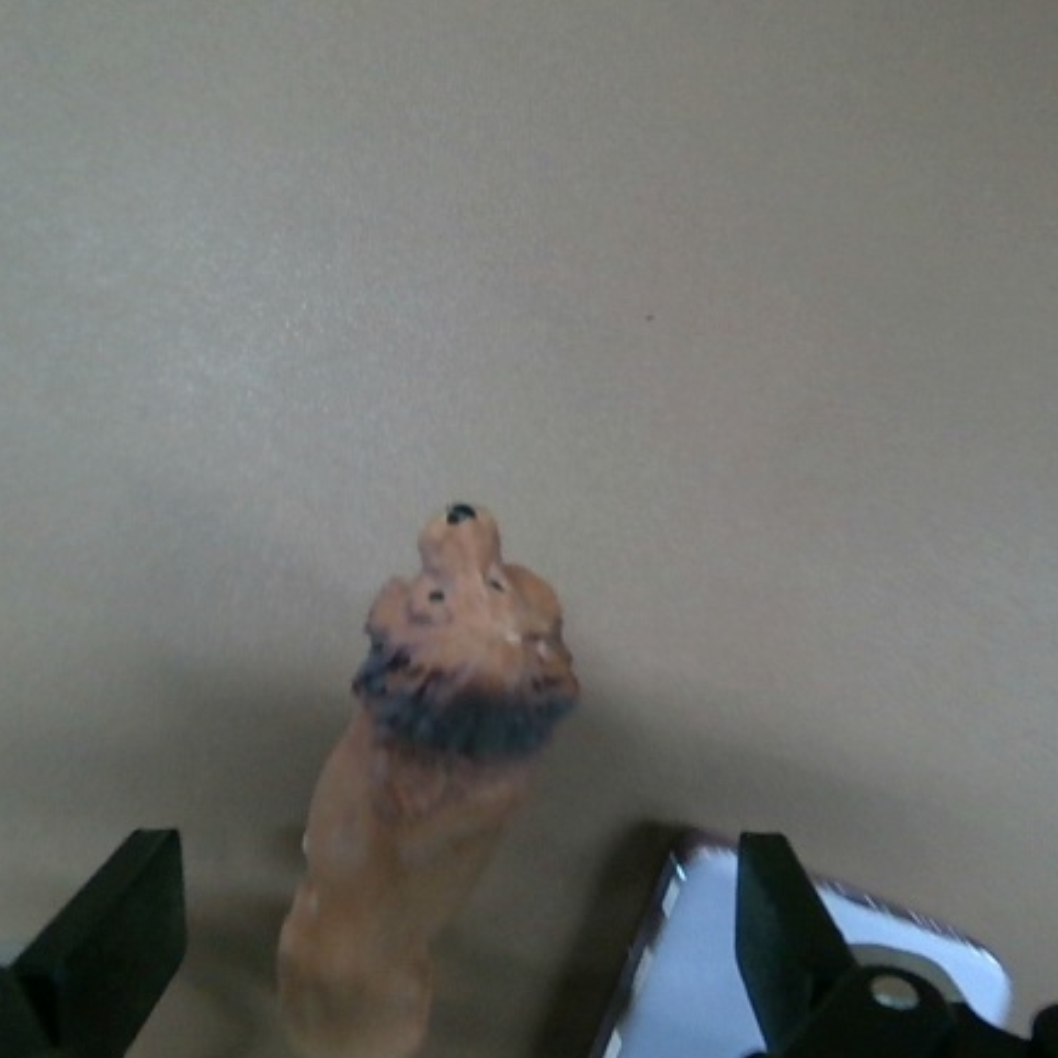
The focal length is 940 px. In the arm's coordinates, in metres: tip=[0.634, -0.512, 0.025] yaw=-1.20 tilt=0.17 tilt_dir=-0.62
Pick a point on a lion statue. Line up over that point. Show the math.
Lion statue: pixel (430, 755)
Spot straight below the gripper: (462, 853)
Gap right in the picture ~ -0.006 m
Gap up in the picture ~ 0.025 m
Picture right, in the arm's axes = (cos(yaw), sin(yaw)) = (cos(-1.20), sin(-1.20)) = (0.362, -0.932)
Picture up, in the arm's axes = (-sin(yaw), cos(yaw)) = (0.932, 0.362)
Move = gap right * picture right + gap up * picture up = -0.006 * (0.362, -0.932) + 0.025 * (0.932, 0.362) = (0.021, 0.015) m
Target = tip + move = (0.634, -0.512) + (0.021, 0.015) = (0.655, -0.497) m
Length of the move = sqrt(0.021**2 + 0.015**2) = 0.026 m
Already lined up (within 0.02 m)? 0.026 >= 0.02, so no
